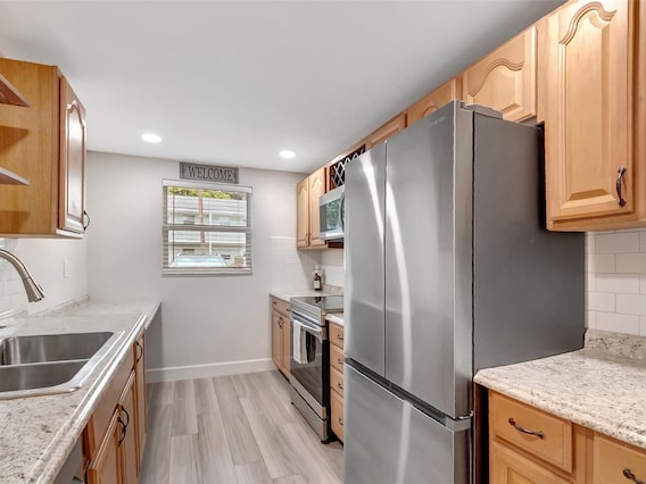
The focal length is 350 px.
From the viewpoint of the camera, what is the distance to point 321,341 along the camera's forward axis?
8.16 ft

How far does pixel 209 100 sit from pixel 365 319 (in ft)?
5.55

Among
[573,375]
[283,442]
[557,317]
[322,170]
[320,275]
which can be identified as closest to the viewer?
[573,375]

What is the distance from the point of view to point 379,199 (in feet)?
5.47

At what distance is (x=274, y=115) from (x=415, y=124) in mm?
1355

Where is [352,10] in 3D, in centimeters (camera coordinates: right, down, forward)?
(12, -95, 145)

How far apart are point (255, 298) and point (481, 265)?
312cm

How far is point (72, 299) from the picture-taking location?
2.94 metres

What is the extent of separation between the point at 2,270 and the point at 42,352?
0.59 meters

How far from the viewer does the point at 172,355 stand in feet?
12.0

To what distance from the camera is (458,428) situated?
4.02ft

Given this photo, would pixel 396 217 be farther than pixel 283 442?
No

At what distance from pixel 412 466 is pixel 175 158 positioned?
136 inches

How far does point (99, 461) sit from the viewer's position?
3.55 ft

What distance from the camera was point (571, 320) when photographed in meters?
1.45

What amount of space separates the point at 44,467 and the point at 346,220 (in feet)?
5.24

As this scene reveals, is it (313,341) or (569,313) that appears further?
(313,341)

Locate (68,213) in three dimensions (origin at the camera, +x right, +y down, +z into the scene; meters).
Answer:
(-1.25, -0.14, 1.73)

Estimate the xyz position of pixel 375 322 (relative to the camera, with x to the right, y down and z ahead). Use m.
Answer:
(0.26, 0.39, 1.69)

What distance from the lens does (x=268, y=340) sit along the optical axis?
4033mm

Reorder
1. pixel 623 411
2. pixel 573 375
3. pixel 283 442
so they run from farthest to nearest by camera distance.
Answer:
pixel 283 442, pixel 573 375, pixel 623 411

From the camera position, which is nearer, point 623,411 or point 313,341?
point 623,411

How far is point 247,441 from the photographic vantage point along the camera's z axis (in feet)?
8.14
